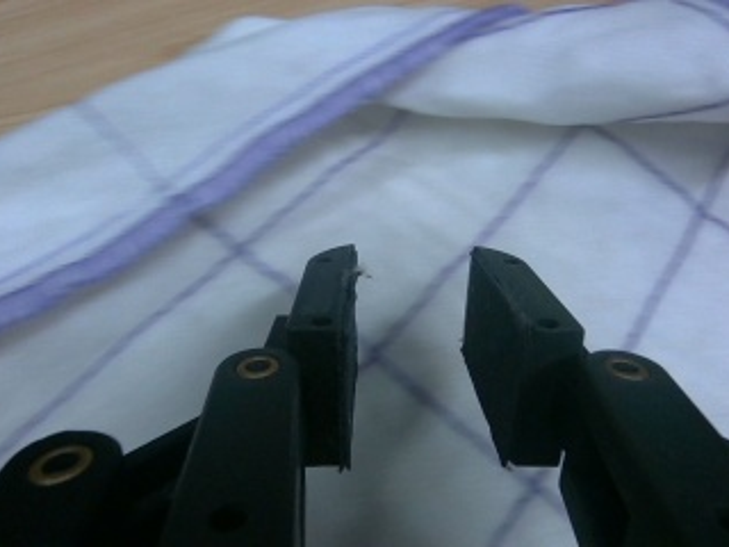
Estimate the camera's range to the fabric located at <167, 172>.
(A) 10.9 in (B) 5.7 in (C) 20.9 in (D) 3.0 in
(B) 5.7 in
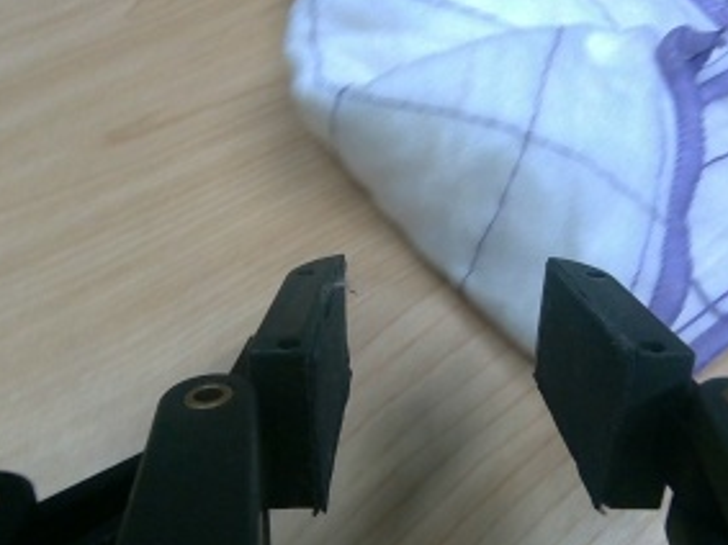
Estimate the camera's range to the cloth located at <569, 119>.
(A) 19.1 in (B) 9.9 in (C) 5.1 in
(C) 5.1 in
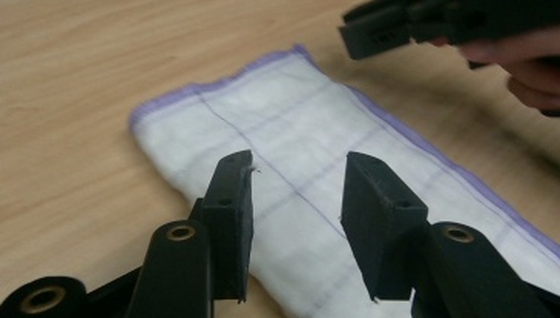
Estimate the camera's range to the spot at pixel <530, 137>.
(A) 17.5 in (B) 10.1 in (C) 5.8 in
(B) 10.1 in
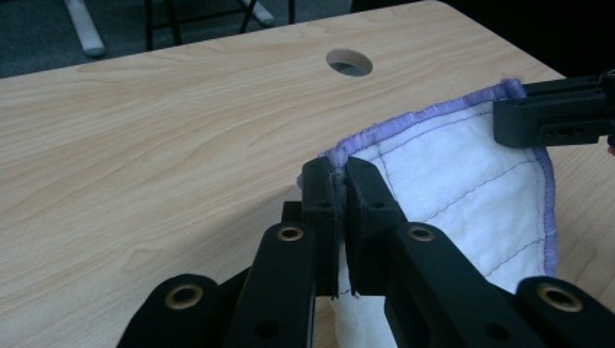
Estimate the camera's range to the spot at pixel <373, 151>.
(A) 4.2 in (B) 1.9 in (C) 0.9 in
(A) 4.2 in
